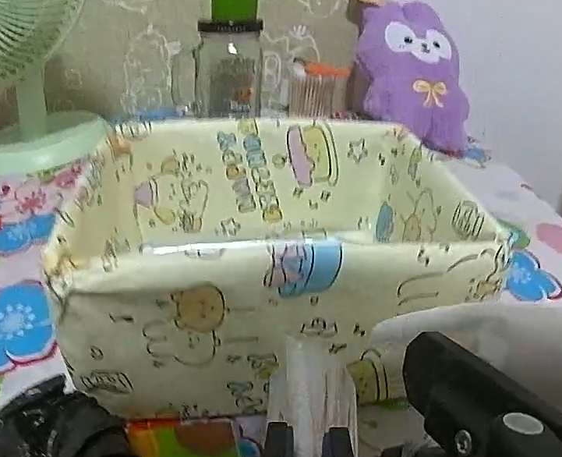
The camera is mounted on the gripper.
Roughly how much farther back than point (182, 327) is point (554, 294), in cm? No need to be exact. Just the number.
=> 14
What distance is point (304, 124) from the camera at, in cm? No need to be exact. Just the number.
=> 31
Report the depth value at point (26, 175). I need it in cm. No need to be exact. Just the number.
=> 48
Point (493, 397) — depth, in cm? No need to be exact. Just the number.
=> 8
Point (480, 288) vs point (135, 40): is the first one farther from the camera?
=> nope
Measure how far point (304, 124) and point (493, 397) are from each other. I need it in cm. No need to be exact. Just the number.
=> 25
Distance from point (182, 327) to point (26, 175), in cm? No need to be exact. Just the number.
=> 39
